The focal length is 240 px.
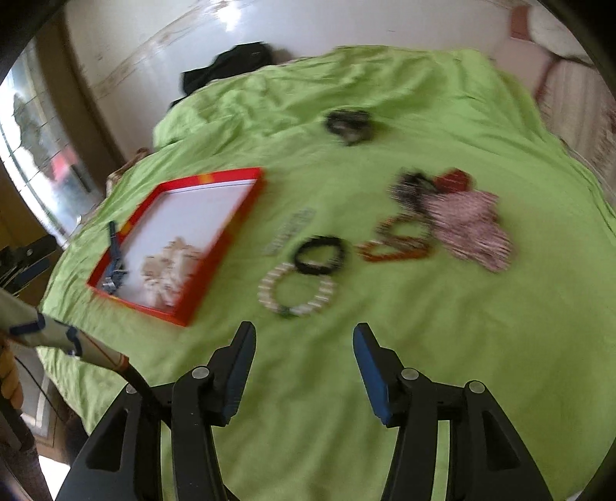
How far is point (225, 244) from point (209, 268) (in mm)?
39

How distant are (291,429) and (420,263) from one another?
187 millimetres

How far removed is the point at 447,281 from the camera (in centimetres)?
19.2

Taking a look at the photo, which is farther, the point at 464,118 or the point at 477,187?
the point at 464,118

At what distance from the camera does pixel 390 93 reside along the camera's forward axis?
39.0 centimetres

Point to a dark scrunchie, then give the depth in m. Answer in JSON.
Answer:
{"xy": [350, 123], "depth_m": 0.372}

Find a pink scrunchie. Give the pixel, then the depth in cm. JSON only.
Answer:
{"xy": [473, 227], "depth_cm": 17.6}

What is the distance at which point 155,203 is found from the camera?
414 mm

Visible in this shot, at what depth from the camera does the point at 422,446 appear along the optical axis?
0.043 metres

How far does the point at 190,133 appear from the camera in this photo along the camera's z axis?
57.3 centimetres

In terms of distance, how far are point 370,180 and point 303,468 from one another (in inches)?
13.22

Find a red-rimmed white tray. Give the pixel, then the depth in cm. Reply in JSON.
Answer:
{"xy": [235, 215], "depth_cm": 28.8}

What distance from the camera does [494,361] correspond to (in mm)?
132

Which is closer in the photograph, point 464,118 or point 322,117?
point 464,118

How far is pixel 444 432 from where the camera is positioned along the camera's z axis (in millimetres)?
107

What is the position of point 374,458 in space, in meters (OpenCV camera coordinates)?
(0.047, 0.130, 0.116)

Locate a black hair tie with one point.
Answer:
(319, 254)

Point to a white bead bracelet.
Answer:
(296, 289)

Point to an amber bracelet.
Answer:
(396, 242)

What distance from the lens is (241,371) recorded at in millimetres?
83

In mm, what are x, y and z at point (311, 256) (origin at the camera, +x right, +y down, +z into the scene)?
(7, -10, 249)

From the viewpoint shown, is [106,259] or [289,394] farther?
[106,259]

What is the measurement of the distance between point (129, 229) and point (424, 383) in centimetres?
49.6
